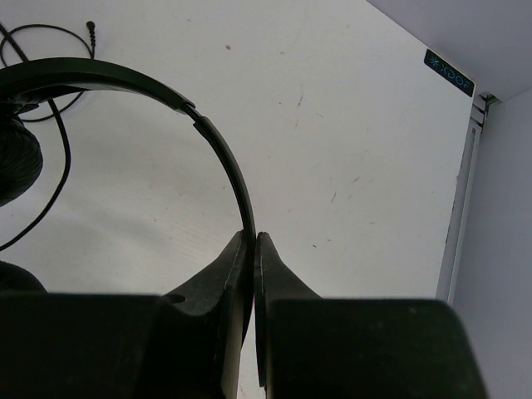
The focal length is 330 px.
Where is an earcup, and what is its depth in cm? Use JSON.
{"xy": [21, 157], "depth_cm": 14.1}
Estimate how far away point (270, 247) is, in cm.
12.9
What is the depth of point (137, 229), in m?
0.326
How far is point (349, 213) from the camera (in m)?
0.416
